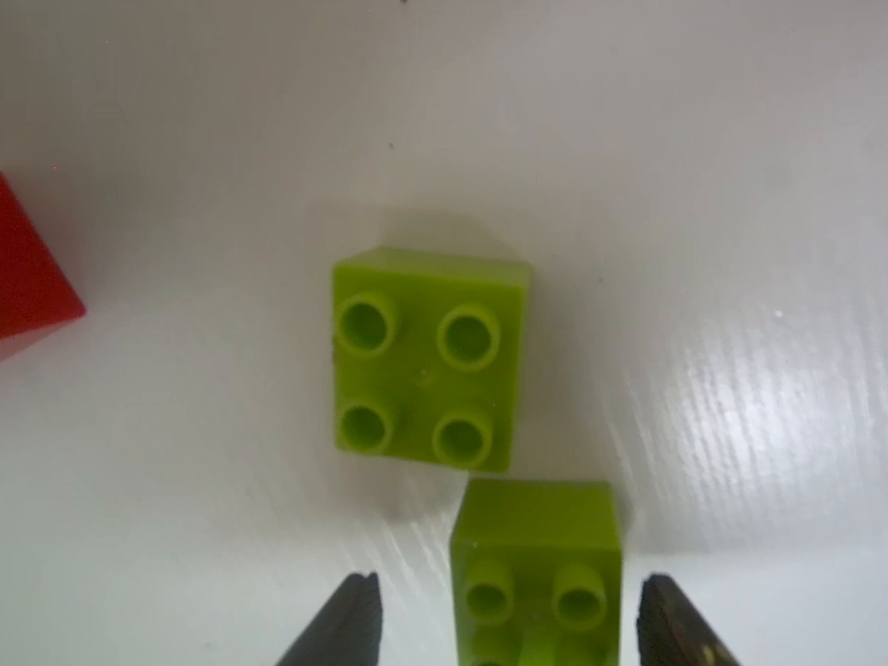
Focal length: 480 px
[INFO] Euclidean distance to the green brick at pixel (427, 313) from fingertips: 6 centimeters
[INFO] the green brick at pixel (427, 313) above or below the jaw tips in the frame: above
